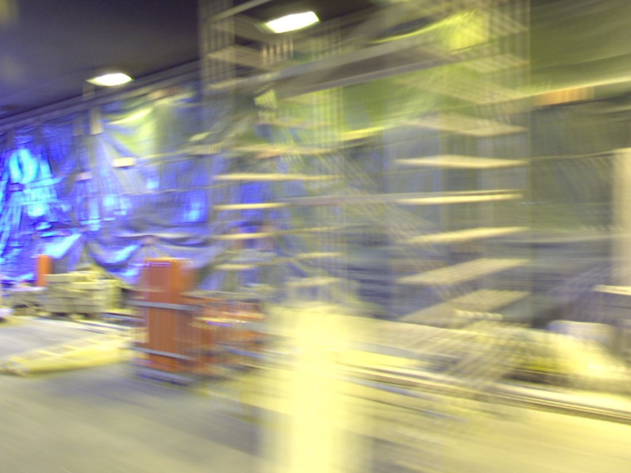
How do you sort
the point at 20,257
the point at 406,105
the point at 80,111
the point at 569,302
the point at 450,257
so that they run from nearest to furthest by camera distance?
the point at 569,302 < the point at 450,257 < the point at 406,105 < the point at 80,111 < the point at 20,257

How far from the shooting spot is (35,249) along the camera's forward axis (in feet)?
42.0

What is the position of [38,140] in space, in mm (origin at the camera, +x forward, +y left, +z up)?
(12775, 6518, 2187)

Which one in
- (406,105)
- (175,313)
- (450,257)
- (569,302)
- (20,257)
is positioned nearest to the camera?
(569,302)

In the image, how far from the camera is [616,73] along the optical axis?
19.5 ft

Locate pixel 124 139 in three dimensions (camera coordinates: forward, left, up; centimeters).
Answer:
(1089, 380, 187)

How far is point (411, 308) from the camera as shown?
7.13 metres

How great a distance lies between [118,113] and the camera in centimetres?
1093

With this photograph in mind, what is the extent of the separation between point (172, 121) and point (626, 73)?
713 centimetres

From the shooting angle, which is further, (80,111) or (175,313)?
(80,111)

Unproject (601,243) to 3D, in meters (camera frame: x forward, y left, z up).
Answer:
(5.90, -2.91, -0.06)

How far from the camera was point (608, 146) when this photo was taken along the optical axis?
5.96 meters

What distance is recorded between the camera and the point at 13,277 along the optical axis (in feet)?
43.0

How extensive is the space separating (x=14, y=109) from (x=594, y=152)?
11978 mm

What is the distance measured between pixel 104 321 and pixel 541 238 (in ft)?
24.3

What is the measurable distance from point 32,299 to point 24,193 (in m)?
3.45

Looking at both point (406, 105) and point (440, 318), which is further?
point (406, 105)

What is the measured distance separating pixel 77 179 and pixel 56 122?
1.84 meters

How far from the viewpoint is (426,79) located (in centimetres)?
334

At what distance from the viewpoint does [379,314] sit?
739 centimetres

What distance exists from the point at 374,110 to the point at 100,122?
6510mm

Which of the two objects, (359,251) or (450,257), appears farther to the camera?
(359,251)

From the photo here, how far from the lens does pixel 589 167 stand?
606 centimetres
